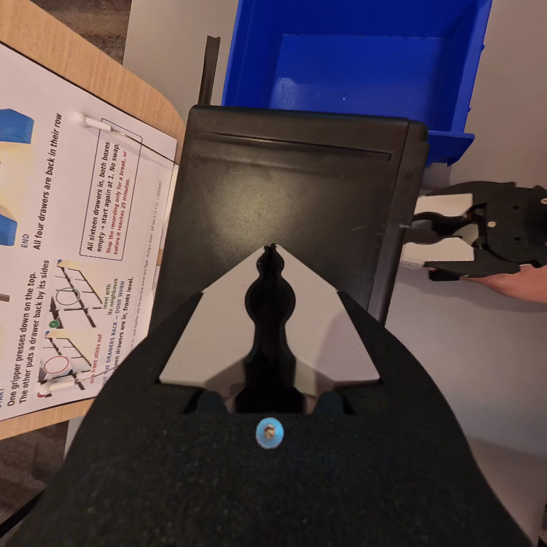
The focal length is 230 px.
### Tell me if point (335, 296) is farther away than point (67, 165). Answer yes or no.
No

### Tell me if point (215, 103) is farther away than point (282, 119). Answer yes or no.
Yes

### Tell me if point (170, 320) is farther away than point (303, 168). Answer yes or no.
No

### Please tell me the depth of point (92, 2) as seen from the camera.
114.9 cm

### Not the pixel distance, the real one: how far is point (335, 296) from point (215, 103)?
43.3 cm

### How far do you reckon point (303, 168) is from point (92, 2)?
187.2 cm

